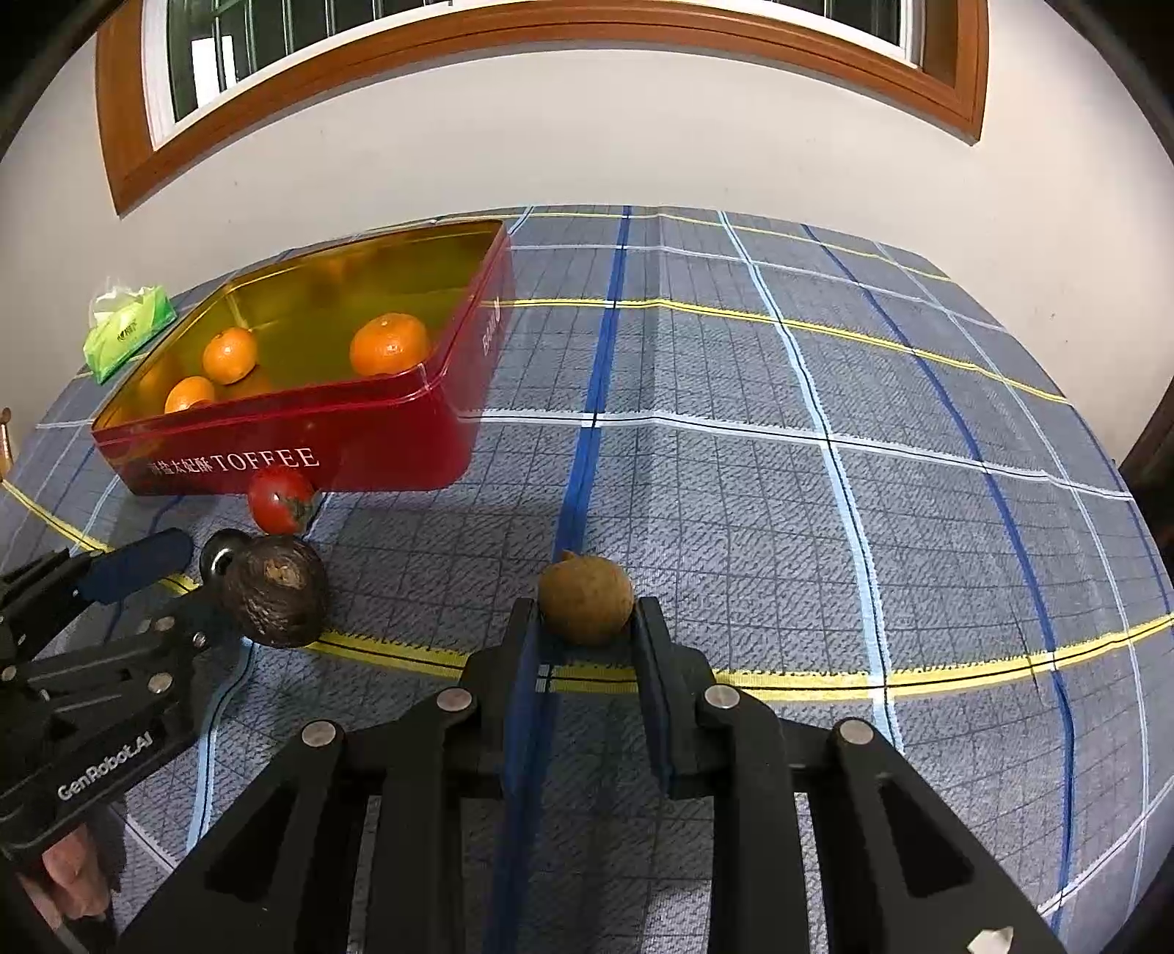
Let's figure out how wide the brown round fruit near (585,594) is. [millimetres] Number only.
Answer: 25
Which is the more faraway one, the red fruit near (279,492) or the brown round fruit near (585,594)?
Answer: red fruit
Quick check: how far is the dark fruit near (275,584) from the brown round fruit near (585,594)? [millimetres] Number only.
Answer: 94
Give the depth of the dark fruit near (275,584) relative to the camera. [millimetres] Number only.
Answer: 112
